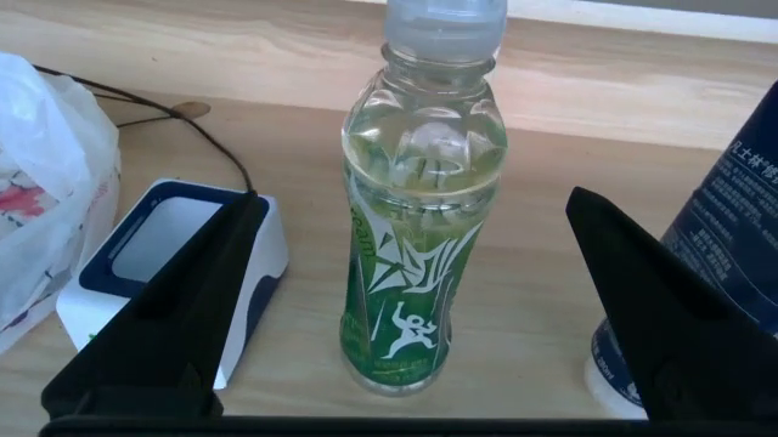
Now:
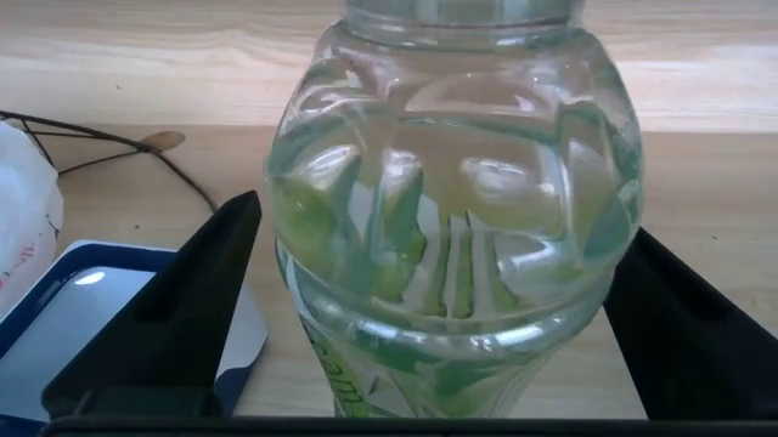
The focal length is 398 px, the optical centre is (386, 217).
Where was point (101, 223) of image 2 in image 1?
[147, 173]
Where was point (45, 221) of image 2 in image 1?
[113, 166]
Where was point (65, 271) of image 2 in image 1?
[153, 199]
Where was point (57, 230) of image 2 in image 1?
[119, 174]
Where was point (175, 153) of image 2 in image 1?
[203, 121]
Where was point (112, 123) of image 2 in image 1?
[145, 90]
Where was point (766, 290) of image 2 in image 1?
hidden
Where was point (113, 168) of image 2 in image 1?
[151, 129]
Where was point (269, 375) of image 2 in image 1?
[290, 288]
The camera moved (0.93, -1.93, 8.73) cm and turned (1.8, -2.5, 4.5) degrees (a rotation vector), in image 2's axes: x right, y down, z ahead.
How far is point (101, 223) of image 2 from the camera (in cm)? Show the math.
Match in image 1: (147, 173)
Lens distortion: small
Corrected for the turn = (147, 173) rotated by (-1.8, 2.5, -4.5) degrees = (168, 204)
Shift in x = 168 − 101 = 67 px
Pixels from centre = 168 − 386 = -218 px
Depth = (focal length × move right − pixels from centre × move ahead) / shift = (398 × 0.93 − (-218) × 8.73) / 67 = (370.14 − (-1903.14)) / 67 = 2273.28 / 67 = 33.9 cm
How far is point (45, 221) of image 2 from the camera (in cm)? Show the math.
Match in image 1: (113, 166)
Lens distortion: small
Corrected for the turn = (113, 166) rotated by (-1.8, 2.5, -4.5) degrees = (136, 200)
Shift in x = 136 − 45 = 91 px
Pixels from centre = 136 − 386 = -250 px
Depth = (focal length × move right − pixels from centre × move ahead) / shift = (398 × 0.93 − (-250) × 8.73) / 91 = (370.14 − (-2182.5)) / 91 = 2552.64 / 91 = 28.1 cm
